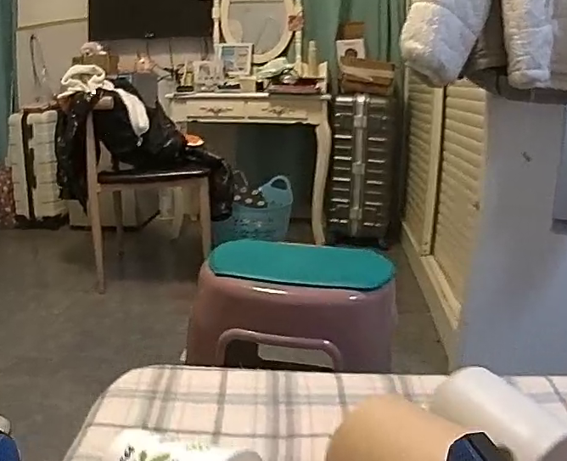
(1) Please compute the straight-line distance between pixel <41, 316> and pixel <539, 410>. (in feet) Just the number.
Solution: 5.6
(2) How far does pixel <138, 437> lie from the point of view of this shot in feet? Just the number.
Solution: 0.9
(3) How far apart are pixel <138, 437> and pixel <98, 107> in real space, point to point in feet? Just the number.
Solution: 5.2
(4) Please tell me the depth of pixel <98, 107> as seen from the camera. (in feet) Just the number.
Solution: 5.5
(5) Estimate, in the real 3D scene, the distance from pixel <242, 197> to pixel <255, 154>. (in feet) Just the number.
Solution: 1.7
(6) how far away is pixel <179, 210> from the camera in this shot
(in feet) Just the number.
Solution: 9.0
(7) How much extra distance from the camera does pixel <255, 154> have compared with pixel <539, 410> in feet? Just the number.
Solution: 7.5
